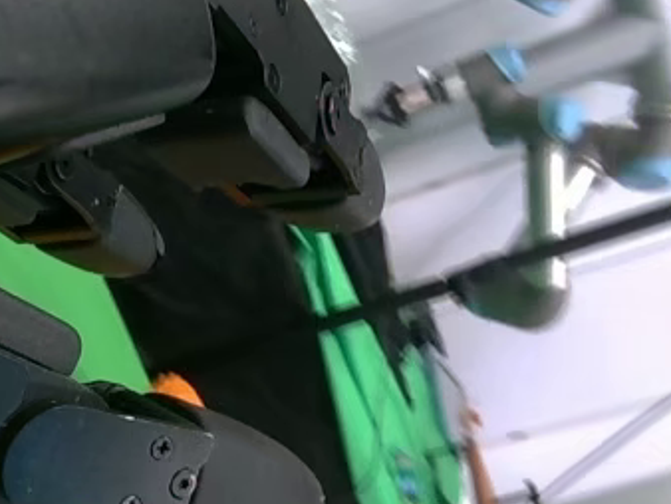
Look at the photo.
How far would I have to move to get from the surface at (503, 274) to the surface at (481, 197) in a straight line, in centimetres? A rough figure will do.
111 cm
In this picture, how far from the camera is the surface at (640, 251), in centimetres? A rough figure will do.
206 cm
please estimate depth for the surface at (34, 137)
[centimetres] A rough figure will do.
7 cm
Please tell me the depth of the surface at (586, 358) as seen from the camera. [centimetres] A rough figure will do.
209 cm
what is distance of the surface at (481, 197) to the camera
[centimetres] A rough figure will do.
197 cm
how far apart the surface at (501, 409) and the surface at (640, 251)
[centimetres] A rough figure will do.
53 cm
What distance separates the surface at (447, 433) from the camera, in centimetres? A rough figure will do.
160 cm
